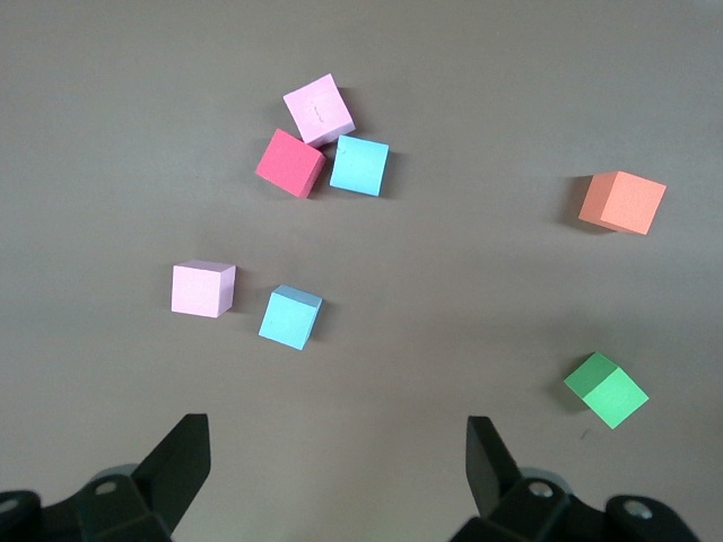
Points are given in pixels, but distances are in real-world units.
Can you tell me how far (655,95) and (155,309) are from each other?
2.388 ft

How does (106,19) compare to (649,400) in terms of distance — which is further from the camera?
(649,400)

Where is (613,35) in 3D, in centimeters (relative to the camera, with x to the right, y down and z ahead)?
(31.2, -30.2, 54.4)

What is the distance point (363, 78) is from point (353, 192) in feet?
0.478

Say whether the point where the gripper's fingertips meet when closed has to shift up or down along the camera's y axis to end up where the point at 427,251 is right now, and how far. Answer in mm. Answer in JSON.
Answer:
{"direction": "up", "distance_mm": 96}

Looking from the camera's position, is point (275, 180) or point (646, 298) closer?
point (275, 180)

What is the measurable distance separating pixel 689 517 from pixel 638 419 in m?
0.175

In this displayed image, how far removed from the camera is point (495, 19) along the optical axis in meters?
0.546

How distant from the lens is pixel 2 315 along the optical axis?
0.627 metres

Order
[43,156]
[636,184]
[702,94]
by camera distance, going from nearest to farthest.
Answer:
[636,184], [702,94], [43,156]

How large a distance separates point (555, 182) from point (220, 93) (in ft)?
1.491

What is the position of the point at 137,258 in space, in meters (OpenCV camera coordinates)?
(-0.318, -0.025, 0.609)

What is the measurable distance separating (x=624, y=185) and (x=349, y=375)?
42.6 cm

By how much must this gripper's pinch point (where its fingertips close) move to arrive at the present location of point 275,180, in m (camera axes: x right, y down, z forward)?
(-0.097, -0.177, 0.360)

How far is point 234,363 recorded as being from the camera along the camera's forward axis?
0.628 m

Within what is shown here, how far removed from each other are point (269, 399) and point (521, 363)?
1.193ft

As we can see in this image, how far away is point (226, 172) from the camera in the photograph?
586 millimetres

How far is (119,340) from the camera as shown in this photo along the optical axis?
62.9 centimetres

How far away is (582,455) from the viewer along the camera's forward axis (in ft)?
2.073

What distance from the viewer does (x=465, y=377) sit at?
61.9 centimetres

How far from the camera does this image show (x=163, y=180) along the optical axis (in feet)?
1.938

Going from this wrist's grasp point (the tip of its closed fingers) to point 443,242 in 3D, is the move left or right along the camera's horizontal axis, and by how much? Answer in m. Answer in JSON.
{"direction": "right", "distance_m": 0.116}

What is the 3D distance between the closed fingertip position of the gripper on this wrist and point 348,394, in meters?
0.478

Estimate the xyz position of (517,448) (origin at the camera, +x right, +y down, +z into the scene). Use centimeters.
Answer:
(22.2, 25.2, 63.4)

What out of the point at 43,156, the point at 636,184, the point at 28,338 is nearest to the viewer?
the point at 636,184

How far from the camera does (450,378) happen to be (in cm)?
62.1

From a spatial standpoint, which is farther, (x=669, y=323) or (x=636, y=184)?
(x=669, y=323)
